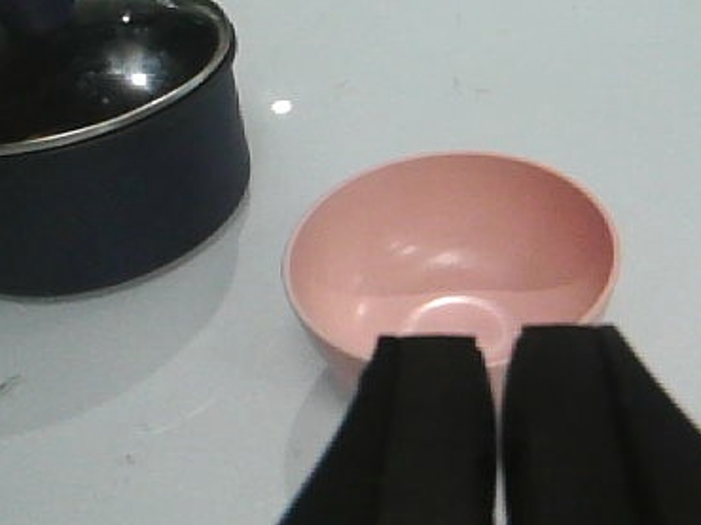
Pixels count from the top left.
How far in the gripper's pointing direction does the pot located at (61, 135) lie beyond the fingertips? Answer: About 26.8 cm
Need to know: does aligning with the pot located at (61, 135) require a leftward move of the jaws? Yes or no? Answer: Yes
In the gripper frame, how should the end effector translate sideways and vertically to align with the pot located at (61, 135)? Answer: 17.7 cm left / 6.3 cm down
